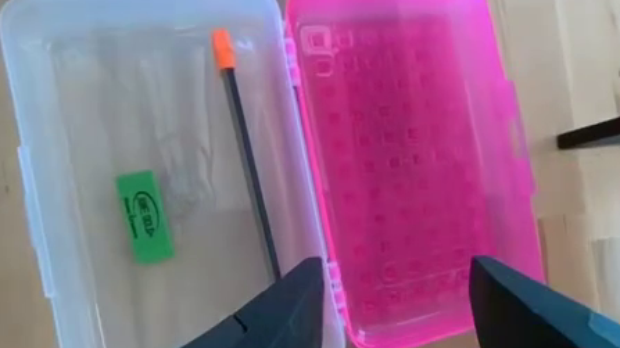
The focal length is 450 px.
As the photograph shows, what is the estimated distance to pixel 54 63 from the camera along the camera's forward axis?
26.1 centimetres

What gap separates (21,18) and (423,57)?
229 mm

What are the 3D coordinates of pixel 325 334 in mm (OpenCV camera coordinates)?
(9, 89, 243)

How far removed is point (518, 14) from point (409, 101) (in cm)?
11.9

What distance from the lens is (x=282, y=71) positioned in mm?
262

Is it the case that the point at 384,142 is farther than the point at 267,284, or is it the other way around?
the point at 384,142

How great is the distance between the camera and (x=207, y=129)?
27.2cm

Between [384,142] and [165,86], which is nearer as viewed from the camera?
[165,86]

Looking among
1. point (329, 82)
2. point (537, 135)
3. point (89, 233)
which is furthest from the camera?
point (537, 135)

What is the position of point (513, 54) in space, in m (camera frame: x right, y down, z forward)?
(0.153, -0.089, 0.325)

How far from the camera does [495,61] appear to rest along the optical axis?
0.28m

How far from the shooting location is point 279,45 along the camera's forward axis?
0.851 feet

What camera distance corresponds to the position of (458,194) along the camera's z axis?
298 mm

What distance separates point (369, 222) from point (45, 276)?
0.17 m

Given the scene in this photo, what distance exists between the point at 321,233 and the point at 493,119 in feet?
0.48

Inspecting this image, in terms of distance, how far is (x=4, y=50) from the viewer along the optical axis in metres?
0.23

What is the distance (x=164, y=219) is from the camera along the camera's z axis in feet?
0.84

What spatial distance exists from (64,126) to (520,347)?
25.7cm

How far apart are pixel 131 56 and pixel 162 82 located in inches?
0.87

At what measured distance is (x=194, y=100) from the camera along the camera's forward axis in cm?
27.3

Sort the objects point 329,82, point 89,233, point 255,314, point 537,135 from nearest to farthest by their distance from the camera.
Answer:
point 255,314, point 89,233, point 329,82, point 537,135

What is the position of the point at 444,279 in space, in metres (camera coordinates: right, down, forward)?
(0.090, 0.071, 0.289)

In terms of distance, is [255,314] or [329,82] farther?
[329,82]
